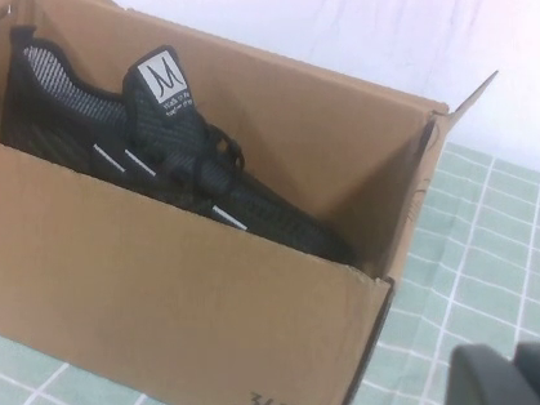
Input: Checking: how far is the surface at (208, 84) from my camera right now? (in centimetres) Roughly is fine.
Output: 56
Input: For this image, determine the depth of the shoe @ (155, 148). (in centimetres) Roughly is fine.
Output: 51
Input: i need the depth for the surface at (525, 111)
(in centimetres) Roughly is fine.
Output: 76
